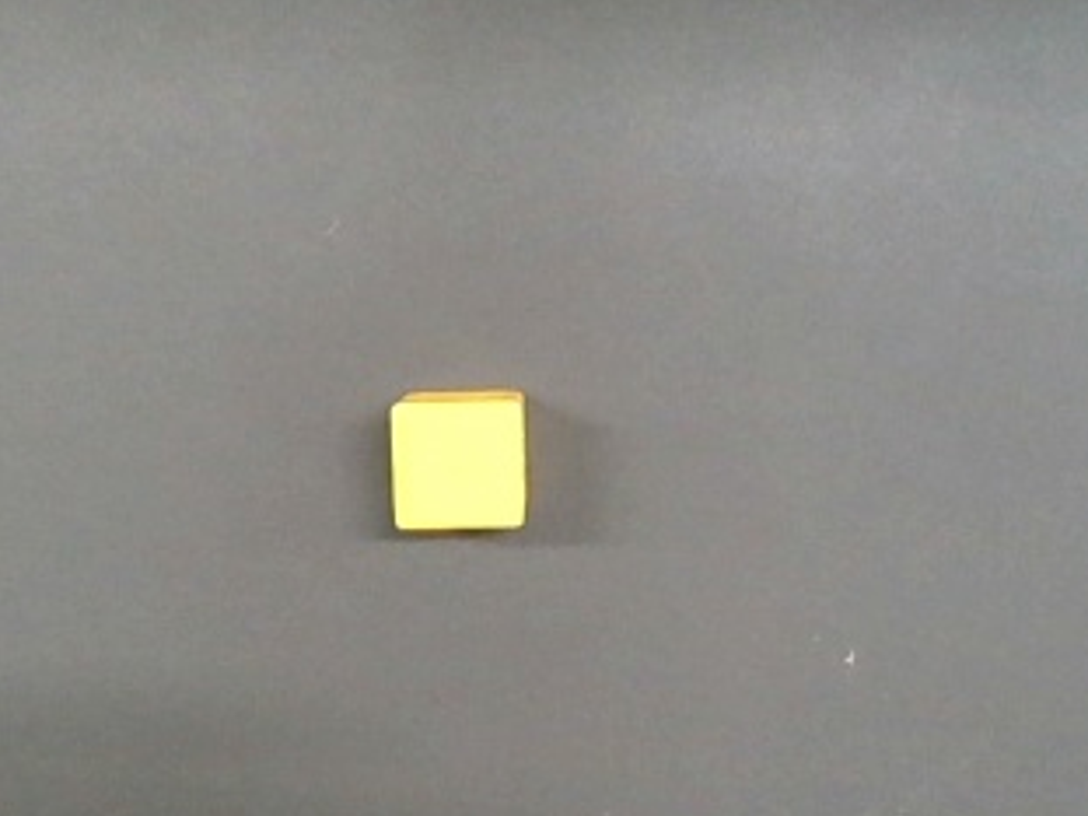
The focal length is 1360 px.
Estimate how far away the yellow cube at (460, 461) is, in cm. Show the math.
Physical size ~ 5.3 cm
Edge pixels: (460, 393), (460, 530)
Size in the image = 530 - 393 = 137 px
Distance from the camera = focal length * physical size / size in the image = 1360 * 5.3 / 137 = 52.6 cm
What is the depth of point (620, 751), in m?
0.595
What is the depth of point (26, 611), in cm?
59.9
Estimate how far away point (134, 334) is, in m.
0.578
